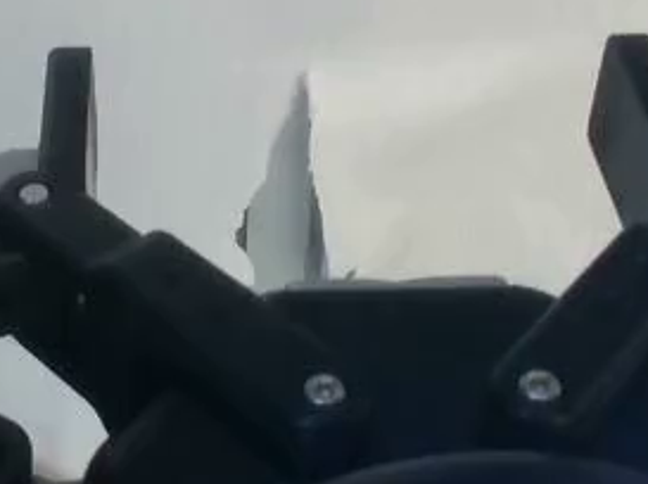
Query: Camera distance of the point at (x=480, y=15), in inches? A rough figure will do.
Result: The depth is 26 inches.
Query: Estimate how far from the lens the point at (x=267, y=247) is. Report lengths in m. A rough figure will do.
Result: Around 0.74 metres.
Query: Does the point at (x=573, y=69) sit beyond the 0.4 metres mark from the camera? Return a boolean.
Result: True
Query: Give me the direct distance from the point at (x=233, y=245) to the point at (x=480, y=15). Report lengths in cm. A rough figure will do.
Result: They're about 17 centimetres apart.
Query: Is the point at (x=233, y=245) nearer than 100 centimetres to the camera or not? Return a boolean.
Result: True
